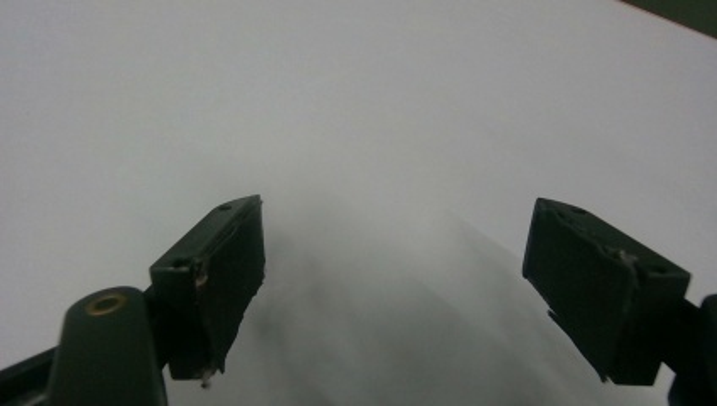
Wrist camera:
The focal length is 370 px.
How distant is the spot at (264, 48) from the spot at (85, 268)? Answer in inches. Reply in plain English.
Just about 4.9 inches.
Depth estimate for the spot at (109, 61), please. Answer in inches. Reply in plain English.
6.8 inches or so.
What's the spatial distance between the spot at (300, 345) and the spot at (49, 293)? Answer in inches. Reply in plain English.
roughly 3.3 inches
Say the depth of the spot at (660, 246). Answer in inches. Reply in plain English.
It's 5.9 inches away.
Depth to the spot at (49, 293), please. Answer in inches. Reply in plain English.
Looks like 4.7 inches.
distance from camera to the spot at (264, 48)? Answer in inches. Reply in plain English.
The spot at (264, 48) sits about 7.2 inches away.
